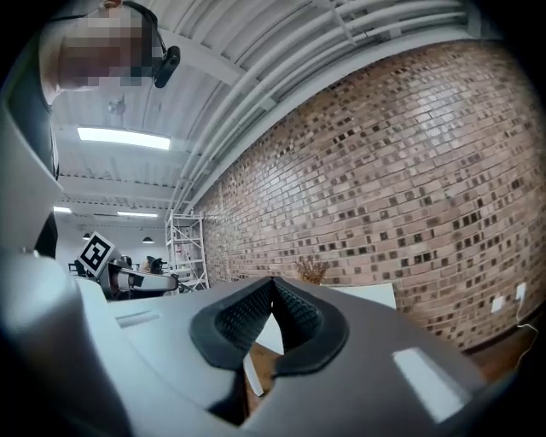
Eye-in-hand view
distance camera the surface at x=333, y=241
about 0.82 m
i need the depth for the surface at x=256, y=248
about 1.31 m
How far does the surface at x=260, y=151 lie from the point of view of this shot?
about 1.36 m
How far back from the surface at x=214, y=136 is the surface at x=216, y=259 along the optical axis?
about 0.43 m
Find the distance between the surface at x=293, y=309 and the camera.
about 0.07 m
